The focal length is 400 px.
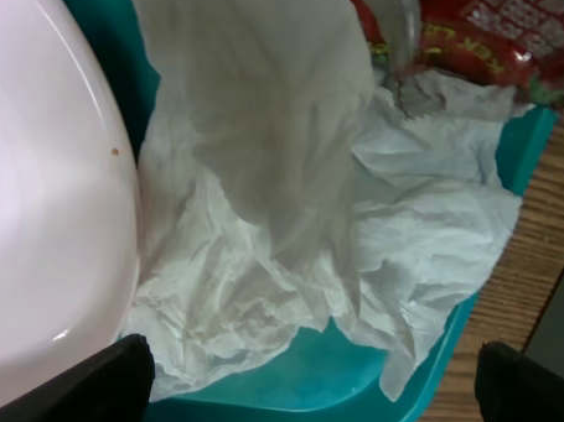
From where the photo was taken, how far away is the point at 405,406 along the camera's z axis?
151 mm

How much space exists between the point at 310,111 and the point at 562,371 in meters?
0.137

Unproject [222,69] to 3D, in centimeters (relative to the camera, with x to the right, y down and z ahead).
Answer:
(-1.2, -2.9, 8.4)

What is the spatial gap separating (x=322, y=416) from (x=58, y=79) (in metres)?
0.154

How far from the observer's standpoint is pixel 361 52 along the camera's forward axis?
3.14 inches

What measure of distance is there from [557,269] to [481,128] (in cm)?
7.4

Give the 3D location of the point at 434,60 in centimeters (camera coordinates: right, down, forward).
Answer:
(3.3, -3.3, 8.4)

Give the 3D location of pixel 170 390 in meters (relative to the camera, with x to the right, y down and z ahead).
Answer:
(-0.039, 0.064, 0.146)

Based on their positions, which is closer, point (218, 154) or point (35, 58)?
point (218, 154)

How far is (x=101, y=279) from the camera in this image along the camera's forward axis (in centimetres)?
13.5

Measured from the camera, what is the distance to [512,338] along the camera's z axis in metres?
0.157

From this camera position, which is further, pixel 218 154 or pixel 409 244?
pixel 409 244

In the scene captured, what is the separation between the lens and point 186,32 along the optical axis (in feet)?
0.268

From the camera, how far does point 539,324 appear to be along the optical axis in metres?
0.152

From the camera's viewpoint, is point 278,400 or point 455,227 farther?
point 278,400

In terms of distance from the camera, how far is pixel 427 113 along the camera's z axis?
88mm

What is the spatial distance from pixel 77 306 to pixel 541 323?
17.3 centimetres

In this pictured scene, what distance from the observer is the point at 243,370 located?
0.476 feet

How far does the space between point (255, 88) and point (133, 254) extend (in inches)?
2.43

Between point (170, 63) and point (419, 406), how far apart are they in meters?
0.143

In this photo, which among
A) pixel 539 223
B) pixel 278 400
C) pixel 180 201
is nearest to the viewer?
pixel 180 201

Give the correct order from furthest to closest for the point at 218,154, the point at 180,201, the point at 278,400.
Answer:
the point at 278,400 → the point at 180,201 → the point at 218,154

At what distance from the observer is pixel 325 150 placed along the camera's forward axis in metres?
0.089
